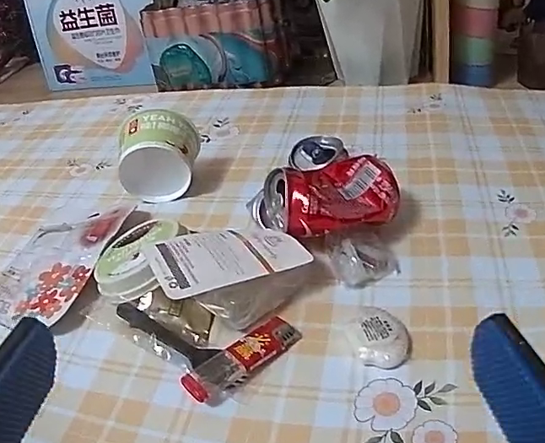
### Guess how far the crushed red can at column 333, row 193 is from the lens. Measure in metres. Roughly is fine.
Relative to the camera, the crushed red can at column 333, row 193 sits at a depth of 0.42m.

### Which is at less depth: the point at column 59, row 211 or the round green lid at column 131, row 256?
Of the point at column 59, row 211 and the round green lid at column 131, row 256, the one in front from the camera's view is the round green lid at column 131, row 256.

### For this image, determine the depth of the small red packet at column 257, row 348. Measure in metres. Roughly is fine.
The small red packet at column 257, row 348 lies at roughly 0.34m from the camera.

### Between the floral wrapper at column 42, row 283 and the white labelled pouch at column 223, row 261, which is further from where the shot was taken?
As for the white labelled pouch at column 223, row 261 and the floral wrapper at column 42, row 283, the farther away is the floral wrapper.

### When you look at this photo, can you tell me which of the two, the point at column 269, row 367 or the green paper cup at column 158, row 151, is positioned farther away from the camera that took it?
Between the green paper cup at column 158, row 151 and the point at column 269, row 367, the one that lies farther from the camera is the green paper cup at column 158, row 151.

